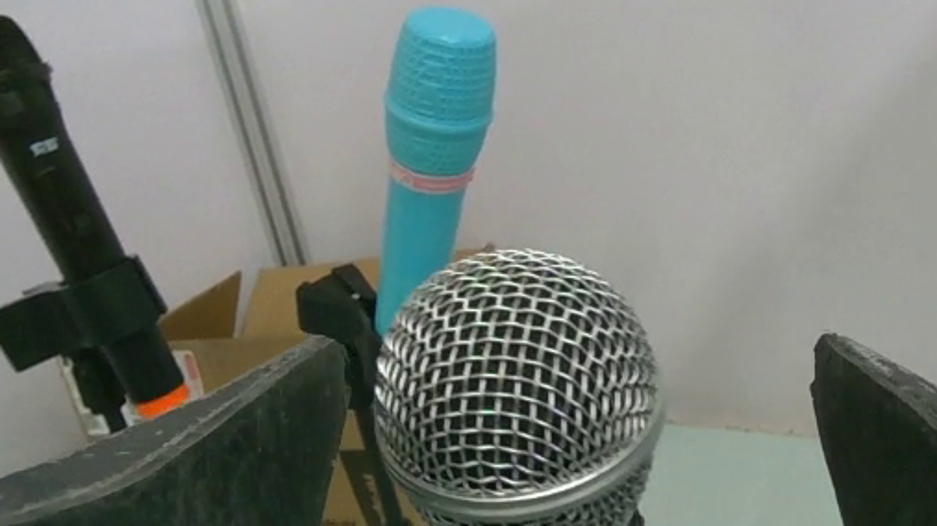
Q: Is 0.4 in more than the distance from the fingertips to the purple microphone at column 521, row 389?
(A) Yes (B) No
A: B
